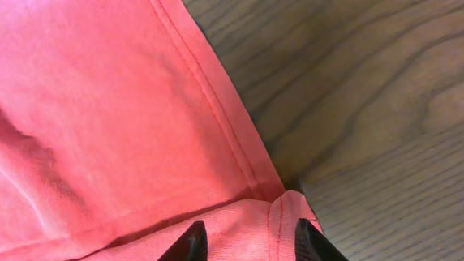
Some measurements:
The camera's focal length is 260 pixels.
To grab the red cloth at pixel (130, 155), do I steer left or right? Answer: left
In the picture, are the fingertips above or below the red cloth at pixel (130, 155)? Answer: below
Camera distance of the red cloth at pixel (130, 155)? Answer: 0.160 m
